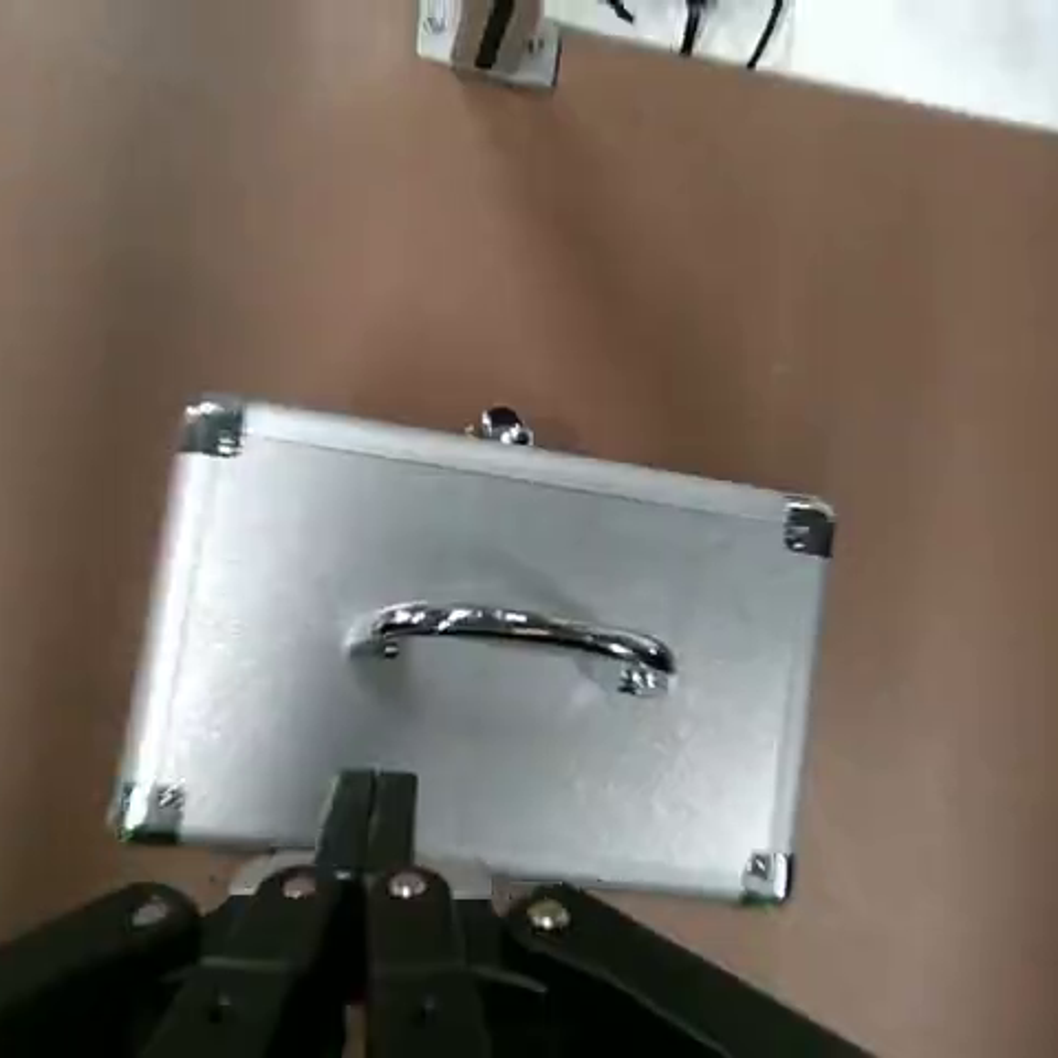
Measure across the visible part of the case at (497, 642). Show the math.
Physical size ≈ 23.7 cm
Opposite edges: (153, 608), (809, 674)
Size in the image = √((809 − 153)² + (674 − 608)²) = 659 px
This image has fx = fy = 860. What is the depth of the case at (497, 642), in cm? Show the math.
Distance = focal length × physical size / size in the image = 860 × 23.7 / 659 = 30.9 cm
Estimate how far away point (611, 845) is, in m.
0.302
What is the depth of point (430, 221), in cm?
46.9
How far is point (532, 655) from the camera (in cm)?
30.2
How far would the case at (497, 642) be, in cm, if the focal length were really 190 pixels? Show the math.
Distance = focal length × physical size / size in the image = 190 × 23.7 / 659 = 6.8 cm
